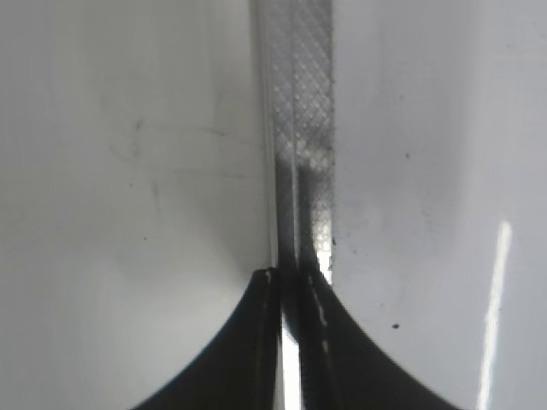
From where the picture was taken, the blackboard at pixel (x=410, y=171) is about 4.5 inches away.
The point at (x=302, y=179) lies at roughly 4.3 inches from the camera.
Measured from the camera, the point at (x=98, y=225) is 4.5 inches away.
